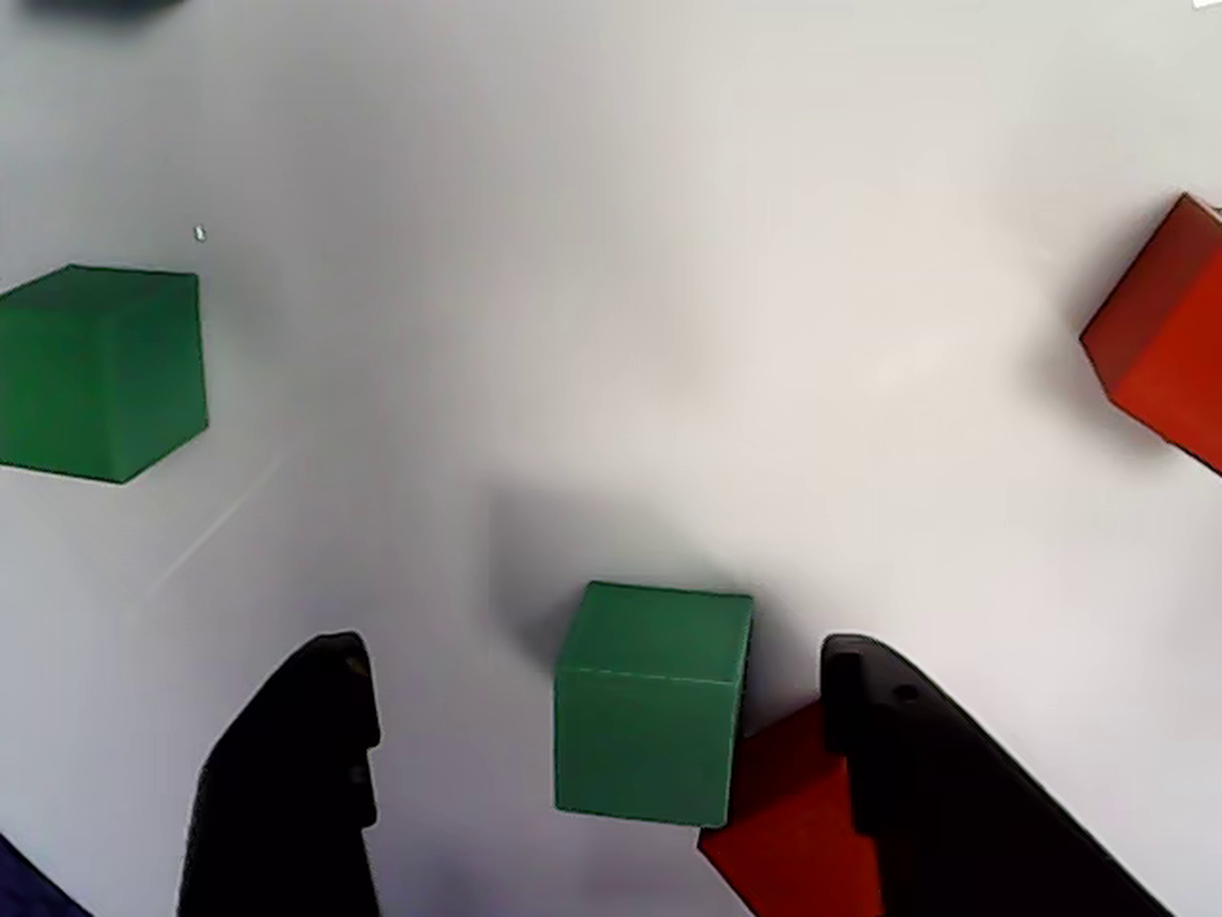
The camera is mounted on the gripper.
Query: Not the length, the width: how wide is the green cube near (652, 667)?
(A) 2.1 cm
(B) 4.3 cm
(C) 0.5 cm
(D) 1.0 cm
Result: A
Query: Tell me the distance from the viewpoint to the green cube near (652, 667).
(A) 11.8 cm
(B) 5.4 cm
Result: A
